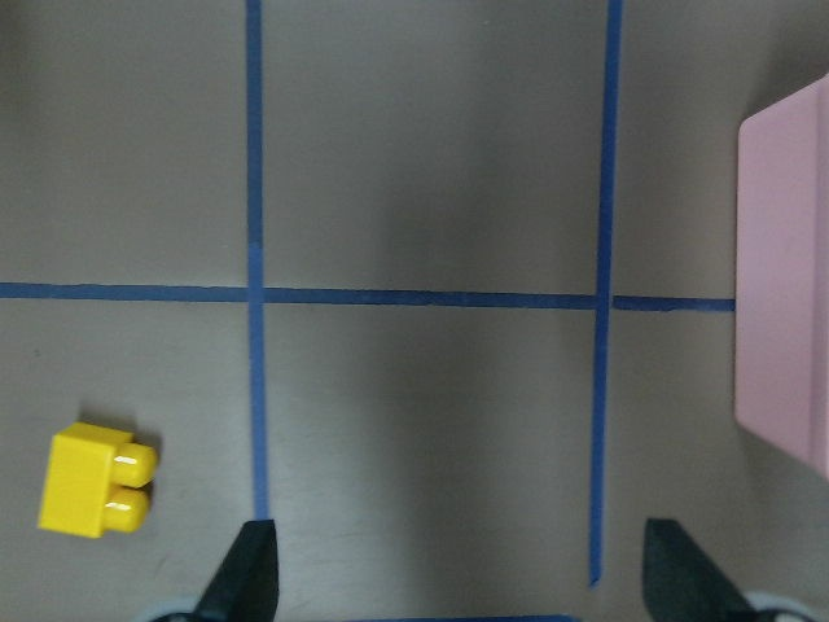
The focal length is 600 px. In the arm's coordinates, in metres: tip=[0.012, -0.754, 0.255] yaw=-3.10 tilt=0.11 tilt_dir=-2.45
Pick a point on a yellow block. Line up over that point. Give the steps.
Yellow block: at (97, 478)
Where the gripper would land: (407, 378)
Gap right in the image ≈ -0.199 m
Gap up in the image ≈ -0.053 m
Image right, in the arm's axes = (cos(yaw), sin(yaw)) = (cos(-3.10), sin(-3.10)) = (-0.999, -0.042)
Image up, in the arm's axes = (-sin(yaw), cos(yaw)) = (0.042, -0.999)
Move = gap right × image right + gap up × image up = -0.199 × (-0.999, -0.042) + (-0.053) × (0.042, -0.999) = (0.197, 0.061) m
Target = tip + move = (0.012, -0.754) + (0.197, 0.061) = (0.209, -0.693) m
Distance to move = √(0.197² + 0.061²) = 0.206 m
Lined up before the move (within 0.02 m)? 0.206 ≥ 0.02, so no
